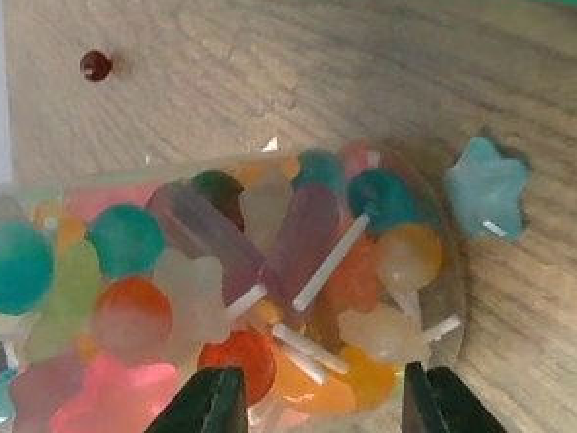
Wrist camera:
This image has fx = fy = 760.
point [59, 246] range from camera (inches) = 5.3
less depth (point [236, 53] vs point [289, 400]) = point [289, 400]
distance from camera to point [351, 36] (inches) = 7.4
depth of point [160, 219] (inches) = 5.6
